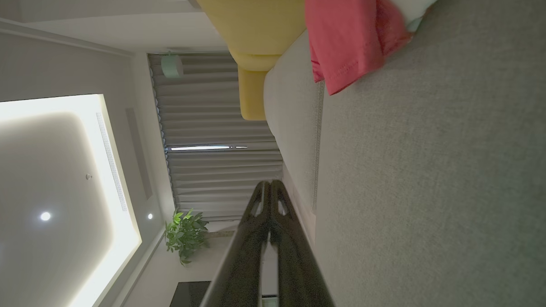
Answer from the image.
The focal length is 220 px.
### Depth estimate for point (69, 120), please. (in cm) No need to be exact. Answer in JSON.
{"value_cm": 230}

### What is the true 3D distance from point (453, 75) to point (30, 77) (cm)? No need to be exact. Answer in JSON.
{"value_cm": 285}

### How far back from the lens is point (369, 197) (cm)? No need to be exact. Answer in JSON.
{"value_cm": 21}

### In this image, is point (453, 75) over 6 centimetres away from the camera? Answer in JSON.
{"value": true}

